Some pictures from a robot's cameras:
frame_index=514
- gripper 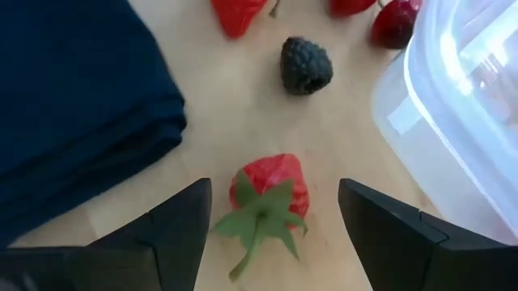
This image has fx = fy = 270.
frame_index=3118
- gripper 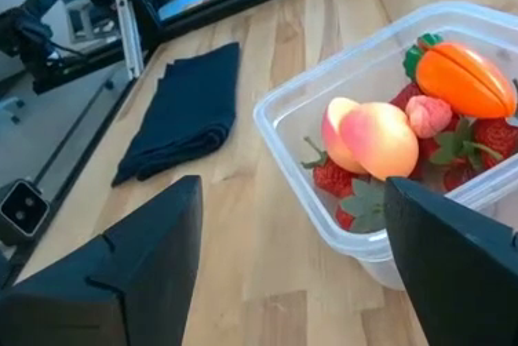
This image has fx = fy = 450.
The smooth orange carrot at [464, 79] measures 3.0 cm across.
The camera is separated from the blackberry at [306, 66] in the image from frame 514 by 11.3 cm.
